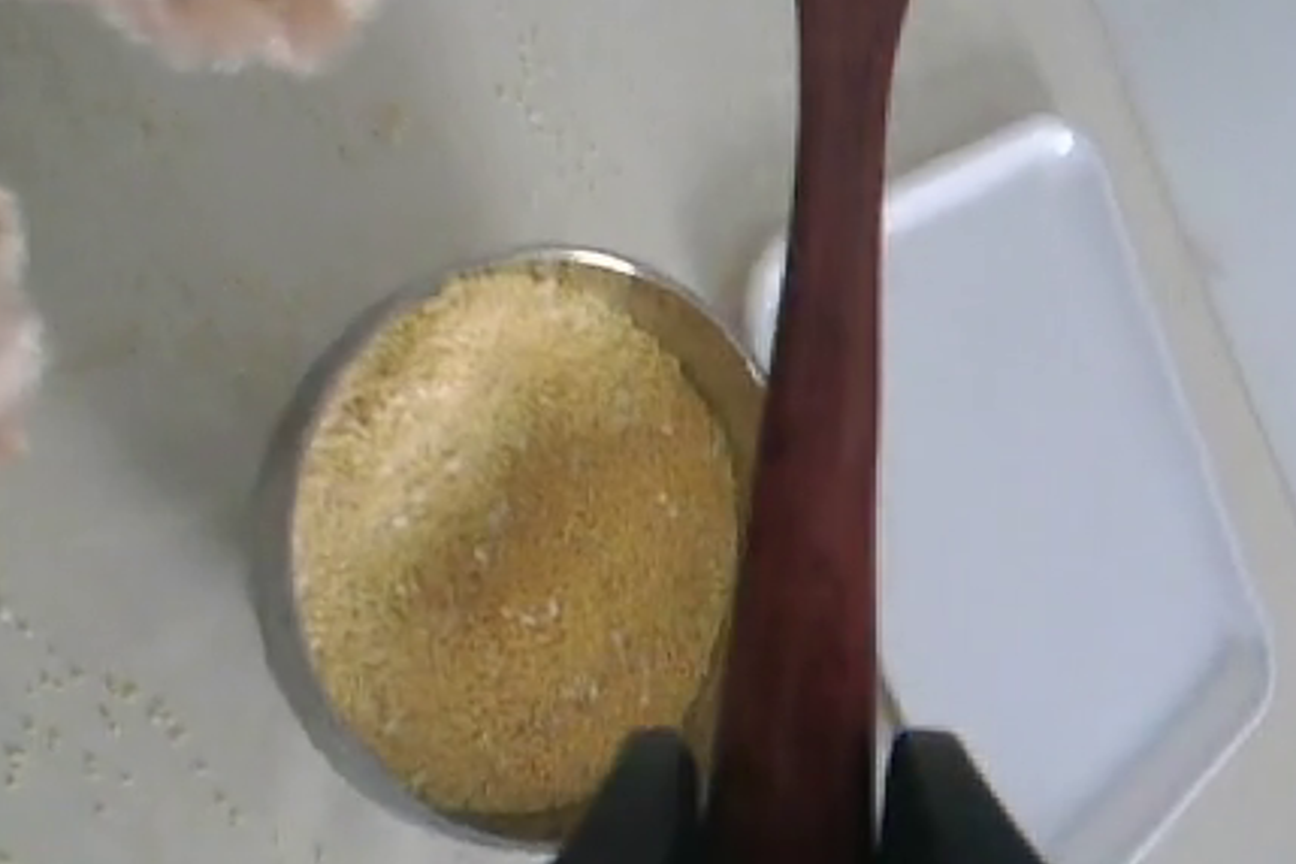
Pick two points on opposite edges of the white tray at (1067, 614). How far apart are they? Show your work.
Physical span ≈ 25.8 cm
Edges: (908, 179), (1144, 846)
Span in pixels = sqrt((1144 - 908)^2 + (846 - 179)^2) = 708 px
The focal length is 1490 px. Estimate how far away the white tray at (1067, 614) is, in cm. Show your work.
Distance = focal length * physical span / span in pixels = 1490 * 25.8 / 708 = 54.3 cm
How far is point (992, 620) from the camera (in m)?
0.52
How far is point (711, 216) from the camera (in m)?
0.46
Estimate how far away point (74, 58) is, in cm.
33.6
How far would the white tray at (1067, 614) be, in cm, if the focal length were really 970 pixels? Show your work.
Distance = focal length * physical span / span in pixels = 970 * 25.8 / 708 = 35.3 cm
